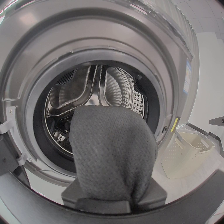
the surface at x=83, y=101 distance from lens:
36.3 cm.
the surface at x=153, y=126 distance from lens:
20.7 cm.
camera range to the surface at x=107, y=87:
41.1 cm.
nearest to cam (the surface at x=89, y=98|the surface at x=179, y=109):
The surface at x=179, y=109.
the surface at x=121, y=90 depth from viewpoint:
46.3 cm.
viewer distance to the surface at x=137, y=71:
12.2 cm.
